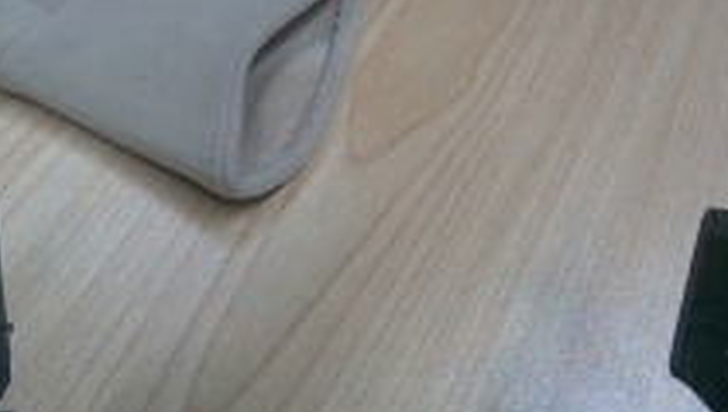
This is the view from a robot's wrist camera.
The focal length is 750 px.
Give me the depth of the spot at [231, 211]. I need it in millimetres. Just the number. 136
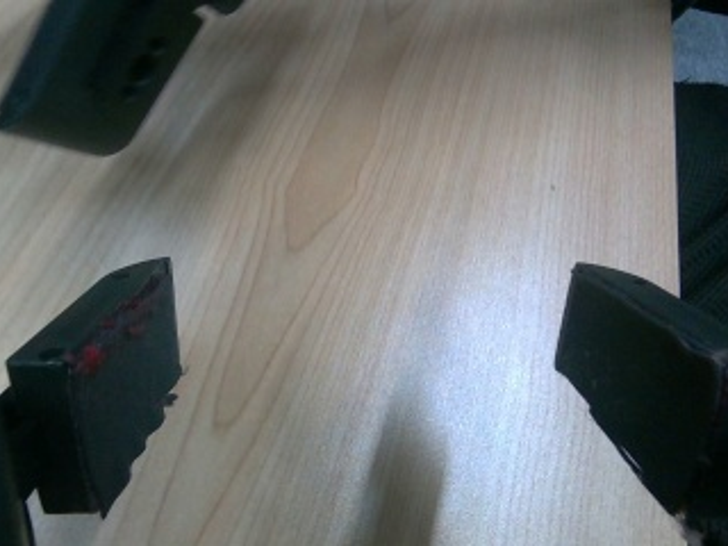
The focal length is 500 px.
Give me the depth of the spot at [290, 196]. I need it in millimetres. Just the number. 169
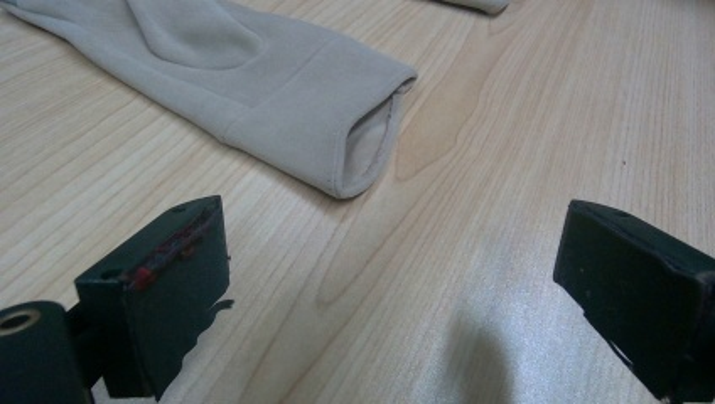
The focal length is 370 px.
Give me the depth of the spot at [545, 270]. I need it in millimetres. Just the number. 126
